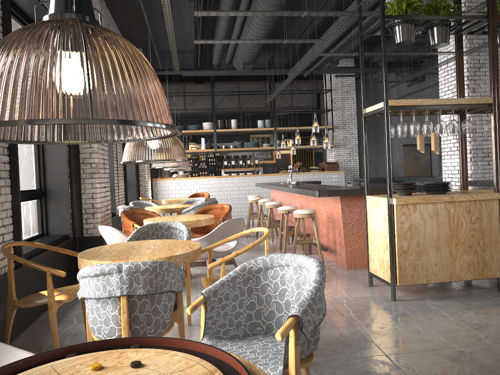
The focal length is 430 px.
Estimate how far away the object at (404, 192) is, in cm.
467.9
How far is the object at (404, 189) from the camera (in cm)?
467.9
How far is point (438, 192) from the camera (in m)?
4.69
